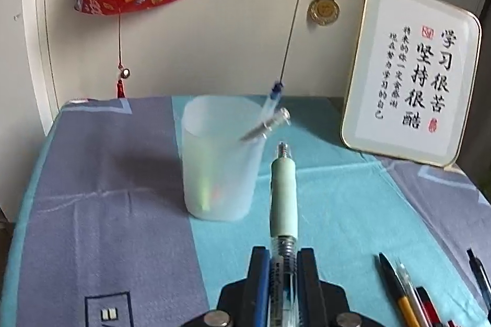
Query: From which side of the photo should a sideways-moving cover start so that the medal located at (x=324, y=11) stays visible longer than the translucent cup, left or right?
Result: left
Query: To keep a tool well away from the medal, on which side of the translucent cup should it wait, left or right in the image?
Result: left
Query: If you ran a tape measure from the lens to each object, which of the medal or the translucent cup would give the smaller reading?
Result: the translucent cup
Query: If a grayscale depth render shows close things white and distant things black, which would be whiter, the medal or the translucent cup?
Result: the translucent cup
